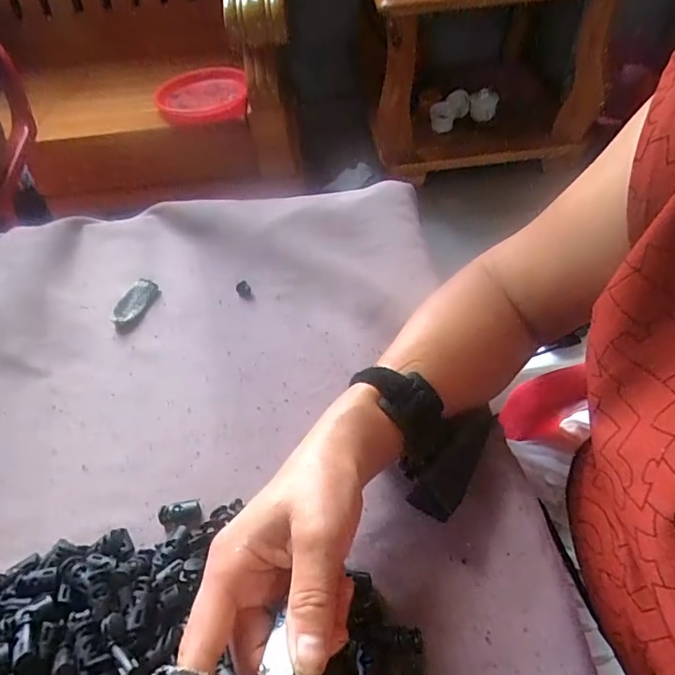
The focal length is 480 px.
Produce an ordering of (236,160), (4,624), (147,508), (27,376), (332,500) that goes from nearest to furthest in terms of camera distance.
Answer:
(332,500)
(4,624)
(147,508)
(27,376)
(236,160)

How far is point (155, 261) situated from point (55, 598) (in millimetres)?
332

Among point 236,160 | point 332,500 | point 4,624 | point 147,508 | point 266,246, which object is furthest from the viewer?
point 236,160

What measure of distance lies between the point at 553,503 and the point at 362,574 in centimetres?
18.7

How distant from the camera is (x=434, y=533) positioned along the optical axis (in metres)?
0.33

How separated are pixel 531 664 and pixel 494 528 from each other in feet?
0.25

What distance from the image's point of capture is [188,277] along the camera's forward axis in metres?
0.50

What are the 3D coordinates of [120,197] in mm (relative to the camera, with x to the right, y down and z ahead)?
(-638, -413, 1425)

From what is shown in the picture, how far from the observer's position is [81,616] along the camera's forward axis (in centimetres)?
28.9

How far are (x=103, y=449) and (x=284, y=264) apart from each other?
0.765 ft

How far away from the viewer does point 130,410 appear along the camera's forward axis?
1.330 feet

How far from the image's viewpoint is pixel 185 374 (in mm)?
425

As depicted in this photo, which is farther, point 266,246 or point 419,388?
point 266,246

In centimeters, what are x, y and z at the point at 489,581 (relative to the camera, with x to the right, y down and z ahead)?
(9.6, 15.3, 30.4)

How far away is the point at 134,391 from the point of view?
41.7 centimetres

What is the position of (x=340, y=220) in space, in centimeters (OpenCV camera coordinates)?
(0.3, -12.4, 51.6)

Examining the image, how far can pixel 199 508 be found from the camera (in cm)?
34.4

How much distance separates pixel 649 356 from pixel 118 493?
35.6cm

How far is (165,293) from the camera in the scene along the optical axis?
1.609 feet

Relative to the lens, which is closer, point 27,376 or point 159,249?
point 27,376

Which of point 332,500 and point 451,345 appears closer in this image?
point 332,500

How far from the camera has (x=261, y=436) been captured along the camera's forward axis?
381 mm

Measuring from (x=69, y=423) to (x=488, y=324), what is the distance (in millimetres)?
344
